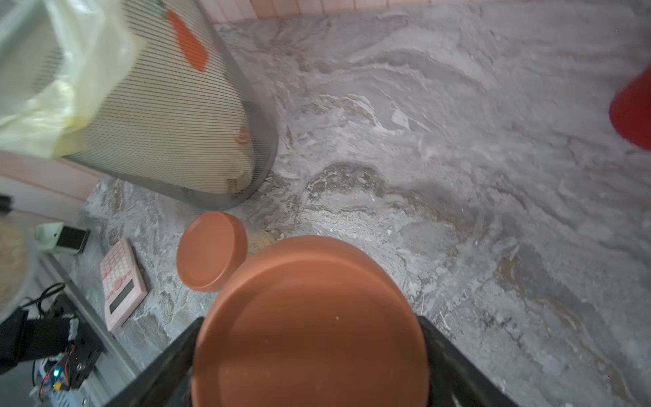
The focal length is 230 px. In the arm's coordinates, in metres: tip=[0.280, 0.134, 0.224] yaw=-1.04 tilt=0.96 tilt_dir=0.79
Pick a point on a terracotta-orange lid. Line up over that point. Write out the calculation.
Terracotta-orange lid: pixel (310, 337)
Going straight down, the gripper lands at: (313, 330)
Error right in the image: about 0.005 m
Error up in the image: about -0.002 m
Image right, in the arm's axes = (cos(yaw), sin(yaw)) = (cos(-1.04), sin(-1.04)) = (0.506, -0.862)
Image up, in the arm's axes = (-sin(yaw), cos(yaw)) = (0.862, 0.506)
Move = error right * image right + error up * image up = 0.005 * (0.506, -0.862) + (-0.002) * (0.862, 0.506) = (0.001, -0.005) m
Target = tip + move = (0.280, 0.134) + (0.001, -0.005) = (0.281, 0.129) m
Distance to move = sqrt(0.001^2 + (-0.005)^2) = 0.005 m
Already lined up (within 0.02 m)? 0.005 < 0.02, so yes
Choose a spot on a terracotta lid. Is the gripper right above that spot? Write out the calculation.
Terracotta lid: pixel (211, 249)
Going straight down, the gripper lands at: (313, 330)
Error right in the image: about -0.152 m
Error up in the image: about 0.066 m
Image right, in the arm's axes = (cos(yaw), sin(yaw)) = (cos(-1.04), sin(-1.04)) = (0.506, -0.862)
Image up, in the arm's axes = (-sin(yaw), cos(yaw)) = (0.862, 0.506)
Move = error right * image right + error up * image up = -0.152 * (0.506, -0.862) + 0.066 * (0.862, 0.506) = (-0.020, 0.164) m
Target = tip + move = (0.280, 0.134) + (-0.020, 0.164) = (0.260, 0.298) m
Distance to move = sqrt((-0.020)^2 + 0.164^2) = 0.165 m
Lined up (within 0.02 m)? 0.165 >= 0.02, so no
